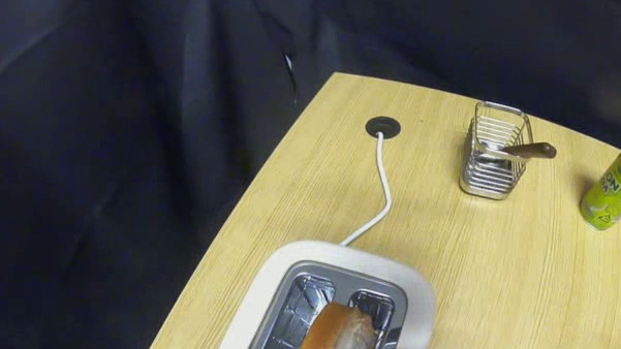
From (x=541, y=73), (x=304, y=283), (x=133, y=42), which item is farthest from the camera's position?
(x=133, y=42)

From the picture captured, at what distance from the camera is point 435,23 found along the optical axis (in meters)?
0.603

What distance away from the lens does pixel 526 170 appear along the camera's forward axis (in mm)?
439

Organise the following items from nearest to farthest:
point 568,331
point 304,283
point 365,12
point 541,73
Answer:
point 304,283 < point 568,331 < point 541,73 < point 365,12

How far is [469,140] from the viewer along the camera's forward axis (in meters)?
0.414

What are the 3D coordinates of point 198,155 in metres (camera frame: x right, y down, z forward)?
(-0.281, -0.064, 0.830)

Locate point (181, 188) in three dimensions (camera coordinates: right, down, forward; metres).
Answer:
(-0.321, 0.030, 0.803)

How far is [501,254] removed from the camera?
14.11 inches

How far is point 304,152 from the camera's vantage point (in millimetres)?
531

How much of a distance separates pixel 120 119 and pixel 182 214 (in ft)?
1.084

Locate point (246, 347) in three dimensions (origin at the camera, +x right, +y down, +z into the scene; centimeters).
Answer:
(-4.2, 12.5, 18.7)

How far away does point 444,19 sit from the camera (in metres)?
0.580

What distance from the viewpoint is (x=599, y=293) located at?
11.34 inches

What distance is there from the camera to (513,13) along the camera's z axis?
1.542 ft

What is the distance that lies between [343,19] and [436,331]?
776 mm

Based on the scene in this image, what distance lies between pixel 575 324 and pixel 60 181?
837mm

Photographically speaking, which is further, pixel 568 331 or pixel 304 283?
pixel 568 331

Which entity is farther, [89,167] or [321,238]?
[89,167]

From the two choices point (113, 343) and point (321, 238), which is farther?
point (113, 343)

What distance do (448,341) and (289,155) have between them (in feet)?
1.241

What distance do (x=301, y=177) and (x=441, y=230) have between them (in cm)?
21.7

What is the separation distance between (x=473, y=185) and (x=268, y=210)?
28.2cm

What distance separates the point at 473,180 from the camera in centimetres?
40.7
